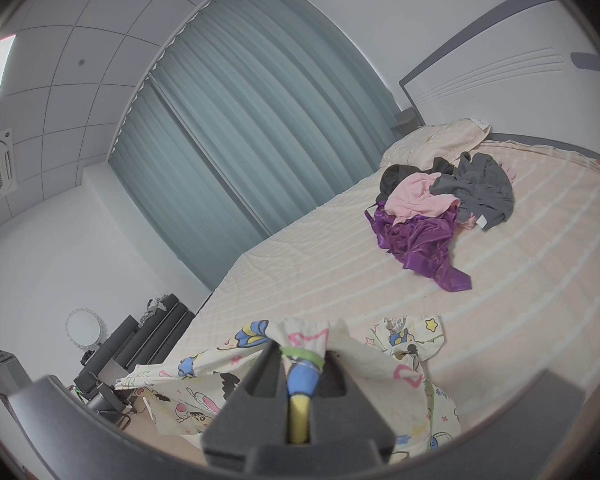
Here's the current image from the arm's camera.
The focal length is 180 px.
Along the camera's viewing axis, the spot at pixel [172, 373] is 0.1 metres out.
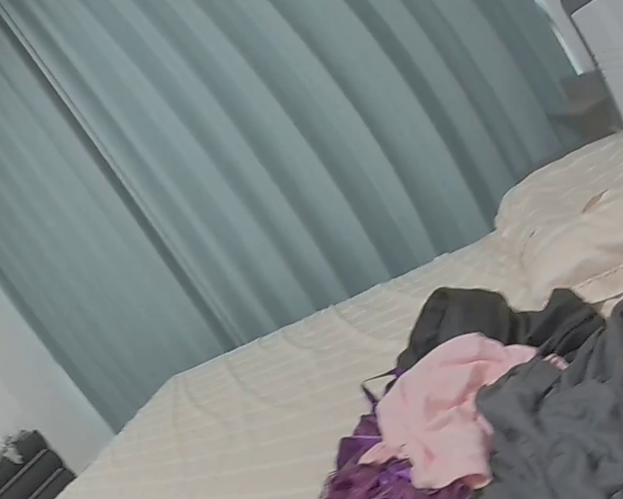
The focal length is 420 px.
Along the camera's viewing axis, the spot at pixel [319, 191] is 1.7 metres out.
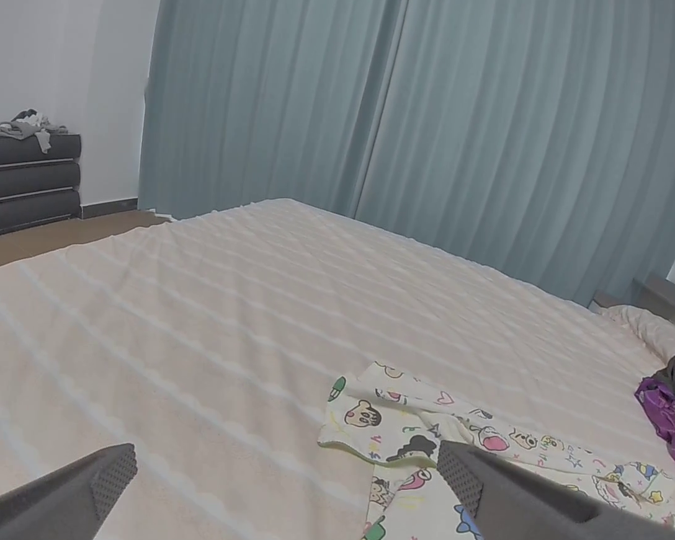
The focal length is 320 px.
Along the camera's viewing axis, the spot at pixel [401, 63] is 1.4 metres out.
